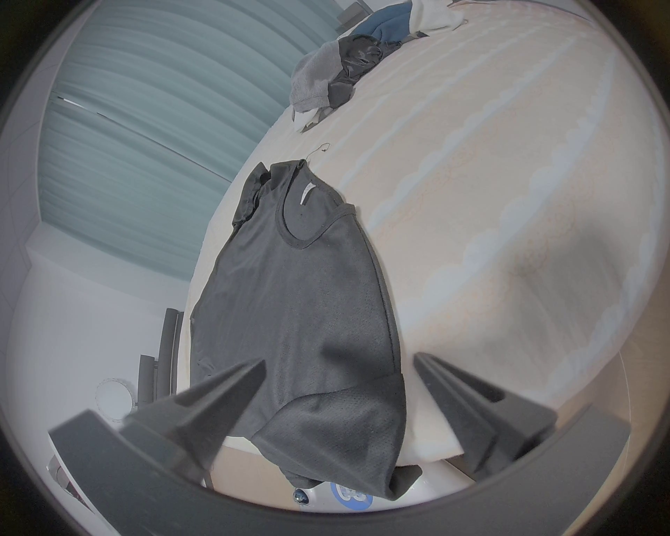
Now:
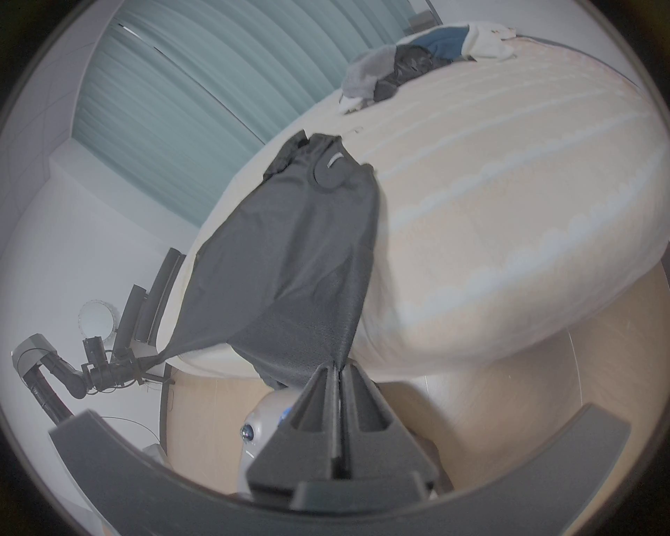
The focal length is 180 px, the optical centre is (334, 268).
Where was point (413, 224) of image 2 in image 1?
[463, 299]
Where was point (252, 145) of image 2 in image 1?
[220, 186]
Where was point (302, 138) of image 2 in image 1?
[263, 172]
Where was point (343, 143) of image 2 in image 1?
[312, 169]
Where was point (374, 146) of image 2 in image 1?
[353, 166]
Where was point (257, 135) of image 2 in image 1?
[221, 176]
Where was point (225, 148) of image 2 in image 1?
[193, 196]
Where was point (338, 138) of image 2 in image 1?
[303, 163]
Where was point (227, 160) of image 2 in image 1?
[199, 208]
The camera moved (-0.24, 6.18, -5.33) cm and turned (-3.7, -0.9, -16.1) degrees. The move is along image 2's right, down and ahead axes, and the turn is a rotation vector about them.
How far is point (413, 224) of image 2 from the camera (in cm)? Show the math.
Match in image 1: (463, 299)
Lens distortion: too large to triangulate
Depth ≈ 13.1 cm
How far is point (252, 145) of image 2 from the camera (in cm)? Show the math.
Match in image 1: (220, 186)
Lens distortion: too large to triangulate
Depth ≈ 140.0 cm
